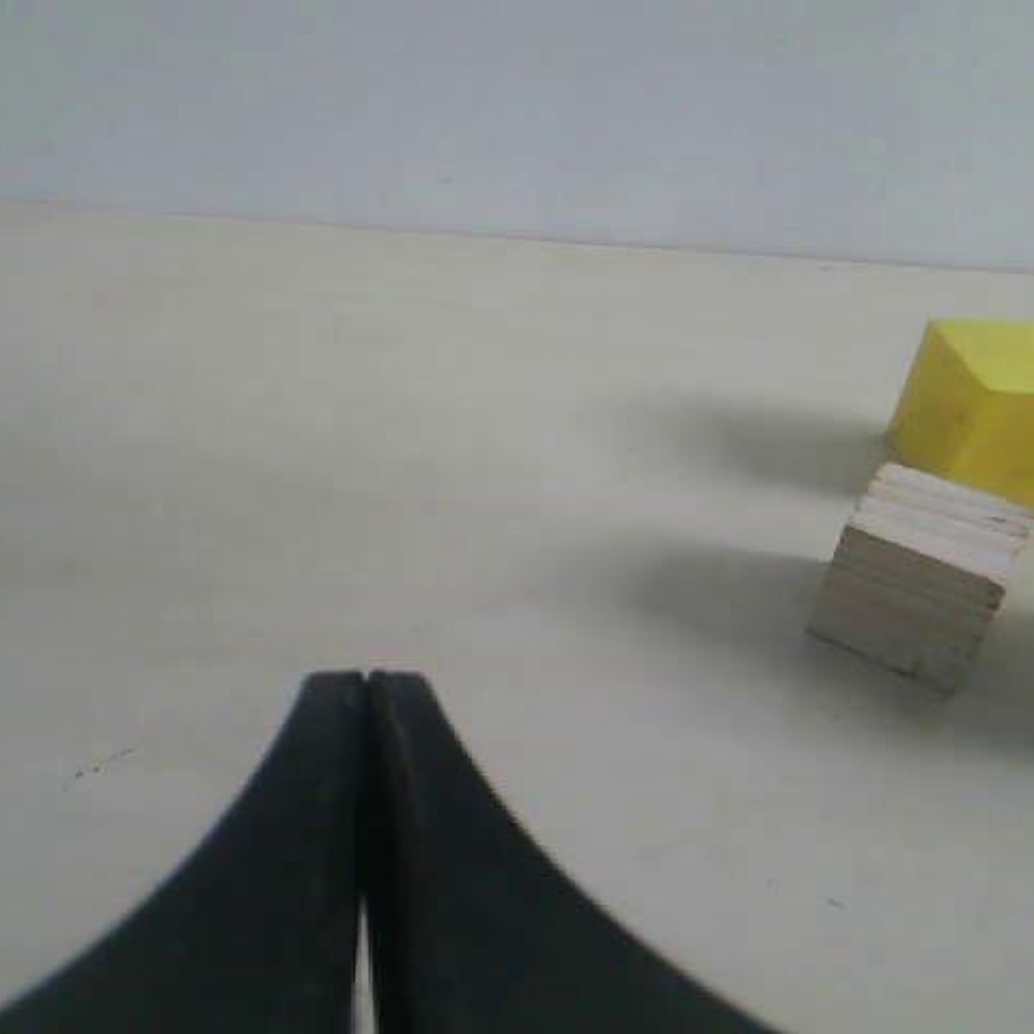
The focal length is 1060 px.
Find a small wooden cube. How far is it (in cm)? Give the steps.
Pixel: (916, 580)
Opposite edges: (883, 663), (954, 485)
Span in pixels = √((954 - 883)² + (663 - 485)²) = 192 px
Physical span ≈ 6.6 cm
Distance from the camera = focal length × physical span / span in pixels = 1060 × 6.6 / 192 = 36.4 cm
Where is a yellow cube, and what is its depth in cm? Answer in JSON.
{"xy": [974, 421], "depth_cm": 41.7}
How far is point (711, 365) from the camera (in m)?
0.540
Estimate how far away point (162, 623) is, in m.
0.377
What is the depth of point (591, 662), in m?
0.368
